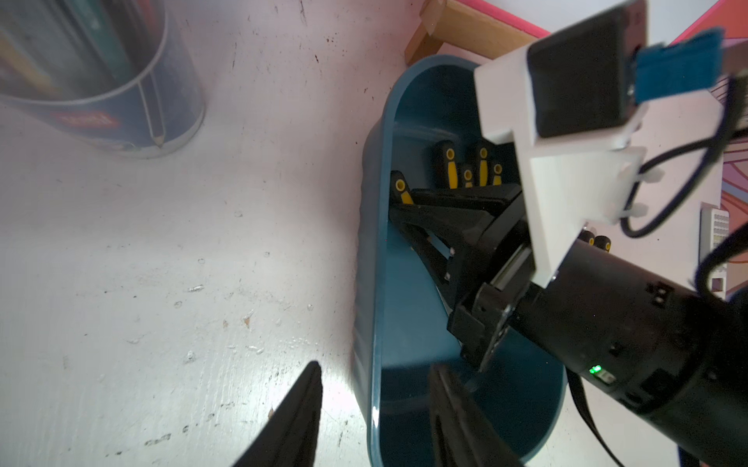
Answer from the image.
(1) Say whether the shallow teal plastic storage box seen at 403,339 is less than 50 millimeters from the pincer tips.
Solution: No.
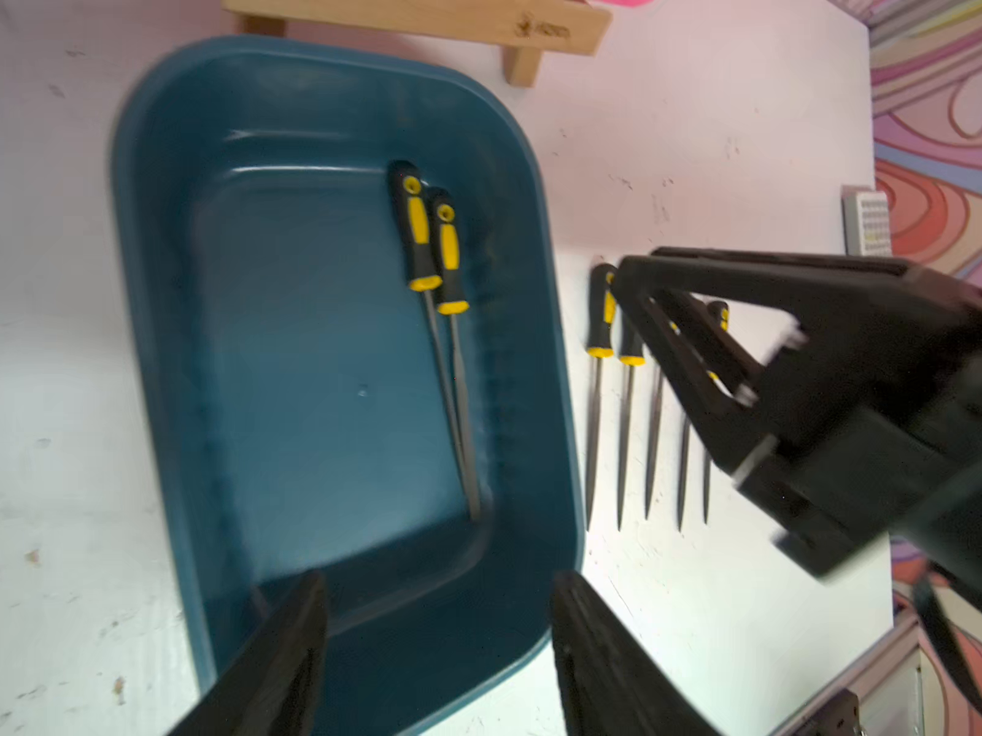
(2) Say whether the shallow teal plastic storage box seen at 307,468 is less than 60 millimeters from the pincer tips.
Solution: No.
